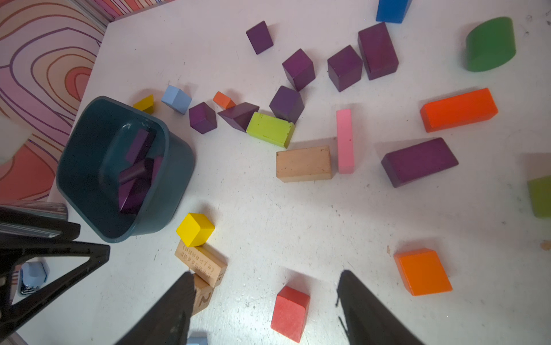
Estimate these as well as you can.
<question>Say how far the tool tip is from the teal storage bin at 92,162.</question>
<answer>approximately 17.7 inches</answer>
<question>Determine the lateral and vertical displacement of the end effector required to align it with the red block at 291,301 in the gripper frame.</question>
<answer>1.0 inches to the right, then 4.1 inches down</answer>
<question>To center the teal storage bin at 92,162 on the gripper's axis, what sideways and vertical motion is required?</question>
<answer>13.5 inches to the left, then 2.5 inches down</answer>
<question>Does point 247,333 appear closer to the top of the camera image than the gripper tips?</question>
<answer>no</answer>
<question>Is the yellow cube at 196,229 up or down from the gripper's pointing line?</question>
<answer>down</answer>
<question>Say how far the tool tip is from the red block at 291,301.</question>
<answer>approximately 4.7 inches</answer>
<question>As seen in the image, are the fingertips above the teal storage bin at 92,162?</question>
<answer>no</answer>
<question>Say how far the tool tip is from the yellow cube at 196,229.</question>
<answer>approximately 7.1 inches</answer>
